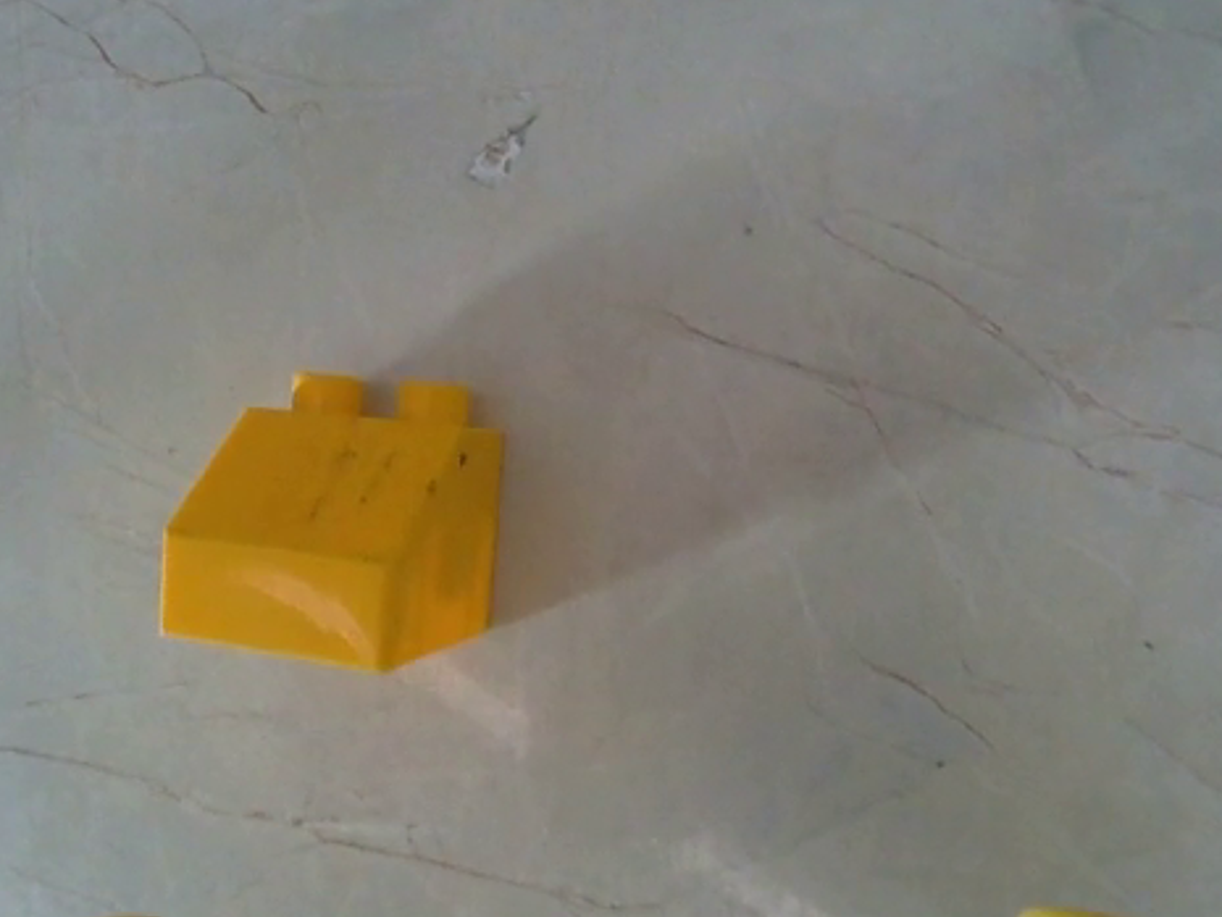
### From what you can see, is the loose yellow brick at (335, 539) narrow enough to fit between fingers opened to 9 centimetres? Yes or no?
yes

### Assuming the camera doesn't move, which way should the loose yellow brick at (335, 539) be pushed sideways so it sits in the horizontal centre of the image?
right

